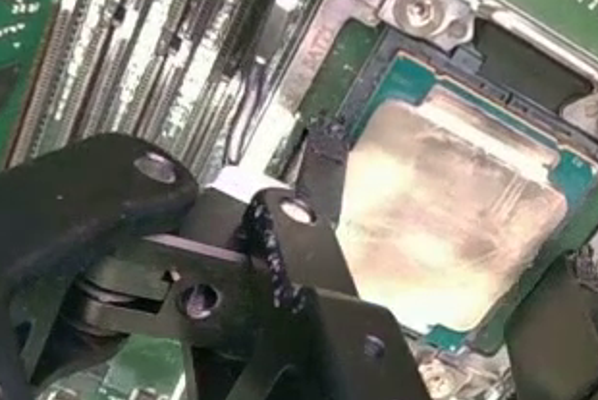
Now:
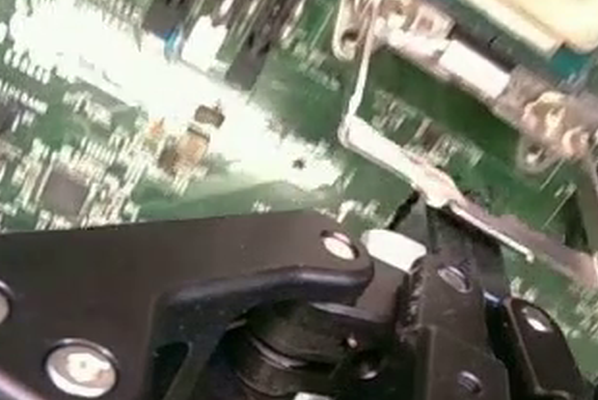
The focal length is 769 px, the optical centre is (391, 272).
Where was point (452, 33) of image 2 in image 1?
hidden
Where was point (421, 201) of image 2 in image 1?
out of view
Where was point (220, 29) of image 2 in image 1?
hidden
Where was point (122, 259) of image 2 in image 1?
on the gripper
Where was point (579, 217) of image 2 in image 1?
out of view
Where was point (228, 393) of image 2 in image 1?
on the gripper
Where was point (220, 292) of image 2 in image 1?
on the gripper
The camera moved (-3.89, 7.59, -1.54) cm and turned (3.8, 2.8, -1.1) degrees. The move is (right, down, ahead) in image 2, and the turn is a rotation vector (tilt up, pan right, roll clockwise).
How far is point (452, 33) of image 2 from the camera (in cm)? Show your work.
In image 1: hidden, so can't triangulate
Depth ~ 17.9 cm
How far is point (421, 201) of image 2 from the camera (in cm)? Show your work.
In image 1: out of view, so can't triangulate
Depth ~ 15.8 cm
